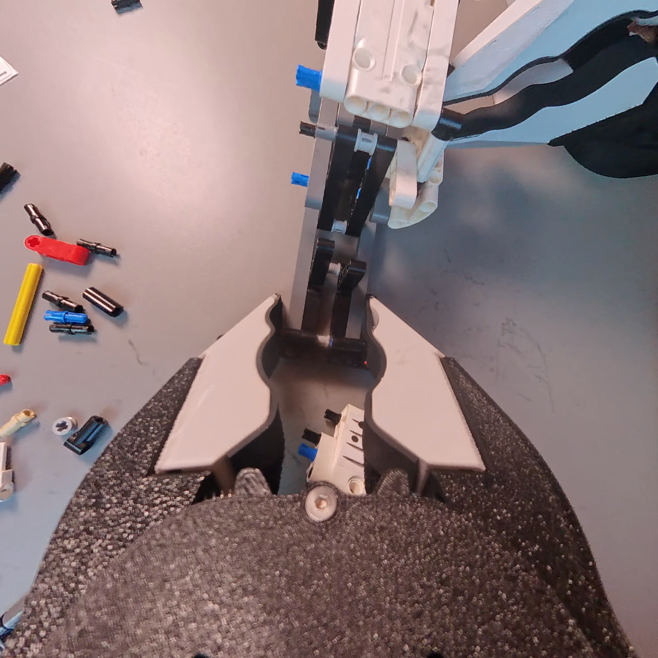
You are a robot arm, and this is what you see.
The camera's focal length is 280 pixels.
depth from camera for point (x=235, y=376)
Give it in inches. 3.4 in
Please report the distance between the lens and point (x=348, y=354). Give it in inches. 5.6 in
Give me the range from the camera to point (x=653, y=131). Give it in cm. 19.5 cm
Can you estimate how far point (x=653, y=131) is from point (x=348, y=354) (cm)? 27.3 cm
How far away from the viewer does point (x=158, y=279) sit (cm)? 14.5 cm
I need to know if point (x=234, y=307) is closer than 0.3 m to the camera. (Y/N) Y
